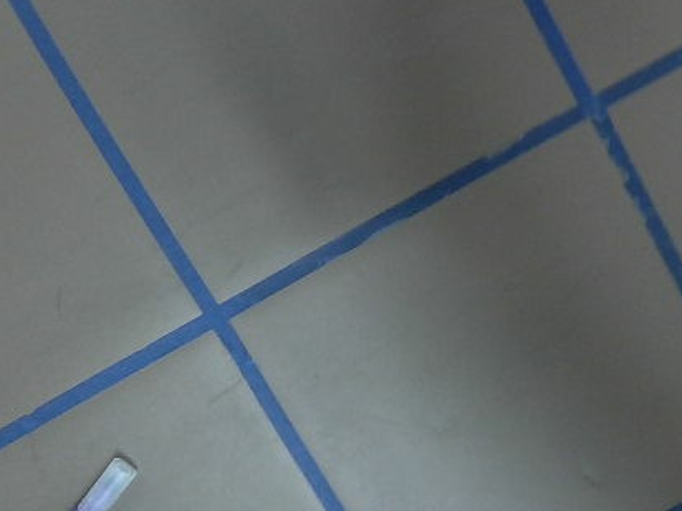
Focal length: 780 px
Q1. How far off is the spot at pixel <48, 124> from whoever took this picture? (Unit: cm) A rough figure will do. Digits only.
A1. 42

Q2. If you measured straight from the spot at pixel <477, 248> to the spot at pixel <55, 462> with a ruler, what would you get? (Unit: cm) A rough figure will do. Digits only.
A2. 27

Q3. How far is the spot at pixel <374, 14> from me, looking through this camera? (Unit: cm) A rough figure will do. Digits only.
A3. 41

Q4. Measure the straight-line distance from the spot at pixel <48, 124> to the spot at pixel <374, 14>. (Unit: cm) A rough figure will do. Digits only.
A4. 18

